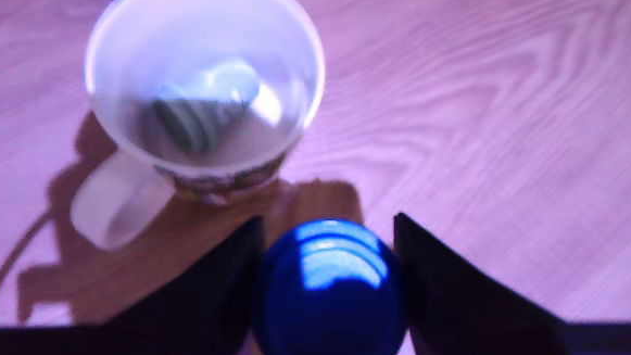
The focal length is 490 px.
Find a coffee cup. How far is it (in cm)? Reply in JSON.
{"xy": [203, 80], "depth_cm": 21.8}
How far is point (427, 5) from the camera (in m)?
0.290
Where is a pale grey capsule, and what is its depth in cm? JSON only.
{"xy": [203, 110], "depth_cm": 21.1}
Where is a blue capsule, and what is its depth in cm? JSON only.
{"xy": [329, 295], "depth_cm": 10.2}
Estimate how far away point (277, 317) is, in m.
0.101
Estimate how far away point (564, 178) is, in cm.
25.9
